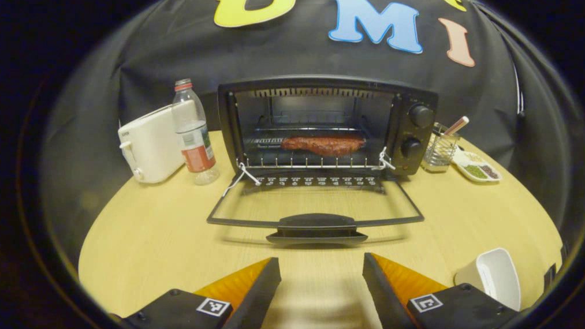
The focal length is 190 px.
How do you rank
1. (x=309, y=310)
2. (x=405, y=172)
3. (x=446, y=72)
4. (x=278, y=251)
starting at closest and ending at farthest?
1. (x=309, y=310)
2. (x=278, y=251)
3. (x=405, y=172)
4. (x=446, y=72)

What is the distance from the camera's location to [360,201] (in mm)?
288

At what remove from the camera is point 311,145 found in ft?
1.15

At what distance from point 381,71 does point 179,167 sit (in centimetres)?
71.6

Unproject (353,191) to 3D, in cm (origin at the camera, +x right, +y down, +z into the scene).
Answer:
(10.8, 5.4, 31.5)

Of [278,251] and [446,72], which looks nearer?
[278,251]

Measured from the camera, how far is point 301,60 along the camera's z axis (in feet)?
1.71

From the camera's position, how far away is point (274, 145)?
39.4 cm

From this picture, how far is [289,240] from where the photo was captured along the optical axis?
0.20 metres

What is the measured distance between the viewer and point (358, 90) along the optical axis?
24.6 centimetres

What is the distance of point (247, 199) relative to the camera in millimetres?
316

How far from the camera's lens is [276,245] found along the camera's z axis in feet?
0.74

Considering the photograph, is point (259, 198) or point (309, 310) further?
point (259, 198)

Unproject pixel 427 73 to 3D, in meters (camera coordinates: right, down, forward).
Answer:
(0.489, -0.414, 0.480)

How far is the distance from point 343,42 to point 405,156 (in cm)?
49.2

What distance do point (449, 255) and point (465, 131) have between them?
75.6cm

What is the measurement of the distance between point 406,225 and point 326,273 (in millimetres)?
150

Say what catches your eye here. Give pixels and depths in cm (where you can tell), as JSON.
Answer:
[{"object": "white toaster", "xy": [151, 143]}, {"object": "black electric oven", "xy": [327, 114], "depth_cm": 53.9}, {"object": "sectioned plate", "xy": [477, 169]}, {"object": "small white tray", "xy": [494, 276]}, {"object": "plastic bottle", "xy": [193, 134], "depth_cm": 31.0}, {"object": "wire basket", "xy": [439, 149]}]
